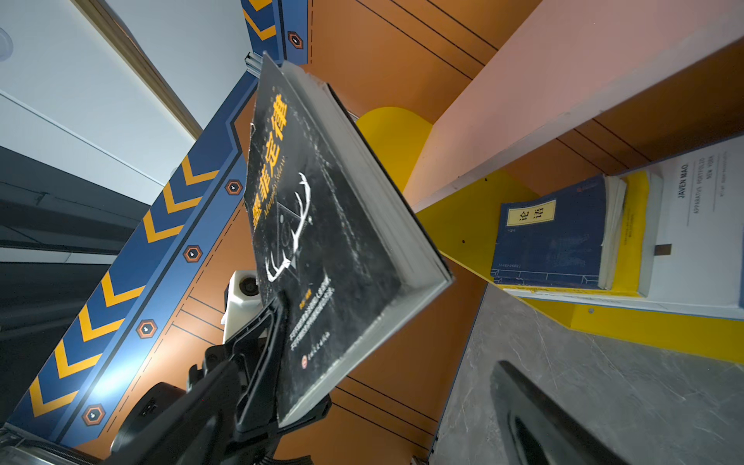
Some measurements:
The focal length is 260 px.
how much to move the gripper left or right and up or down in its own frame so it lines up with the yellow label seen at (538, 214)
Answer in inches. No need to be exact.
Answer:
Move 11 inches to the right and 3 inches down.
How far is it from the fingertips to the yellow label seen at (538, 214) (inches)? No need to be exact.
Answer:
Something like 17 inches.
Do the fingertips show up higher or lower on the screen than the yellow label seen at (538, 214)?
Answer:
The fingertips are lower in the picture.
